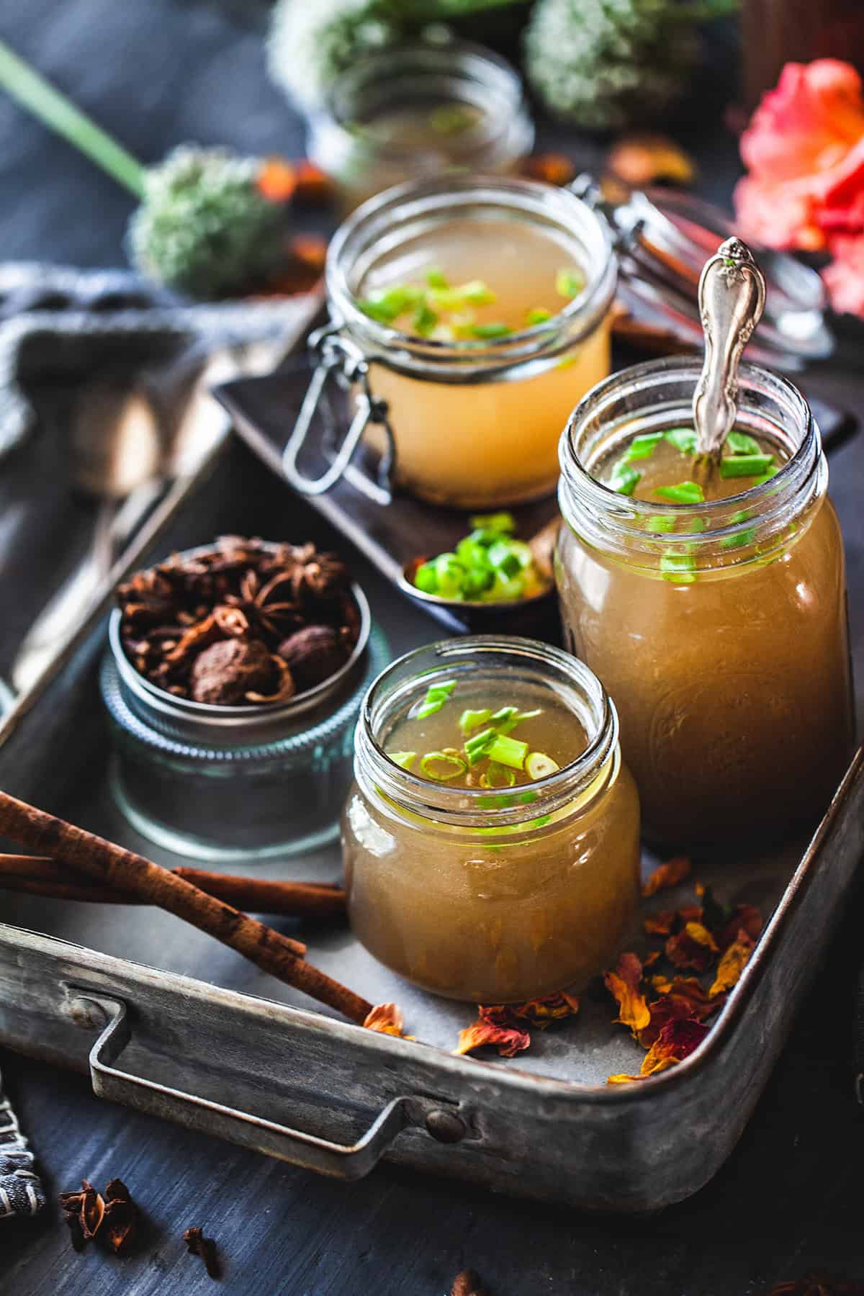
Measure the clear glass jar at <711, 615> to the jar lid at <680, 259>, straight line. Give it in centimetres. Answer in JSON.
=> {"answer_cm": 17.8}
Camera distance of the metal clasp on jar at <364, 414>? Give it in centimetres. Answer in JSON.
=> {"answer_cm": 70.3}
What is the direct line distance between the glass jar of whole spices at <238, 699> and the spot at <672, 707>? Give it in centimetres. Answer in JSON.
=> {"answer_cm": 12.7}
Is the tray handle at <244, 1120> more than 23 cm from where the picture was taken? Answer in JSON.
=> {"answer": true}
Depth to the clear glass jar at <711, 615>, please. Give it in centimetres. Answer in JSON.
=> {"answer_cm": 59.8}
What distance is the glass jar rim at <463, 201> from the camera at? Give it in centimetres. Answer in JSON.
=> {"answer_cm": 74.5}
